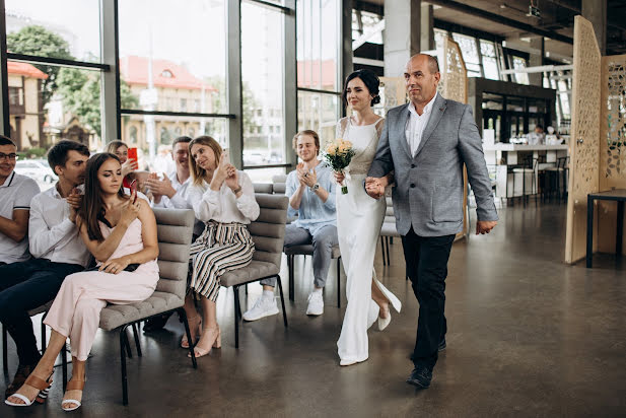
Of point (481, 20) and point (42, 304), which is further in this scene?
point (481, 20)

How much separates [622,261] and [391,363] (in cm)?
436

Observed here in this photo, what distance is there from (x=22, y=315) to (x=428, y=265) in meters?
2.17

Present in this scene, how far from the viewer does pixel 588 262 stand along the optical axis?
247 inches

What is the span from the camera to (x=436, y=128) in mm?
3162

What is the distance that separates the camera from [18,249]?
353 cm

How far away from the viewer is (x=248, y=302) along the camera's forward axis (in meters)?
4.97

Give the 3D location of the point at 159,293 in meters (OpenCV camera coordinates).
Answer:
(-0.86, 0.48, 3.30)

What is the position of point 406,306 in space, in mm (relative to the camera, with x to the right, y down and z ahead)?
(759, 796, 4758)

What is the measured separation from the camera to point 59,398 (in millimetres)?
3076

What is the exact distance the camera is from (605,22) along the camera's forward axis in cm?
1352

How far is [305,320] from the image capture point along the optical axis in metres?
4.44

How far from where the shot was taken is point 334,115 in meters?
11.0

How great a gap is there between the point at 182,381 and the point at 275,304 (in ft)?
4.71

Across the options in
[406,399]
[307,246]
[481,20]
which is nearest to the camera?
[406,399]

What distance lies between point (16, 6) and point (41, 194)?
3664mm

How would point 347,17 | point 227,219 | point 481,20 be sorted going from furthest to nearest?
1. point 481,20
2. point 347,17
3. point 227,219

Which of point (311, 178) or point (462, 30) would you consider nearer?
point (311, 178)

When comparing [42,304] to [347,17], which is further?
[347,17]

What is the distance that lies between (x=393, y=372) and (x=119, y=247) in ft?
5.60

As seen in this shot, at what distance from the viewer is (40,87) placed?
636 cm

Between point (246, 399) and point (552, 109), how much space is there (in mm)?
20190

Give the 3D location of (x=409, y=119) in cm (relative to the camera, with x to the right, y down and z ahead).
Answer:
(55, -51, 331)
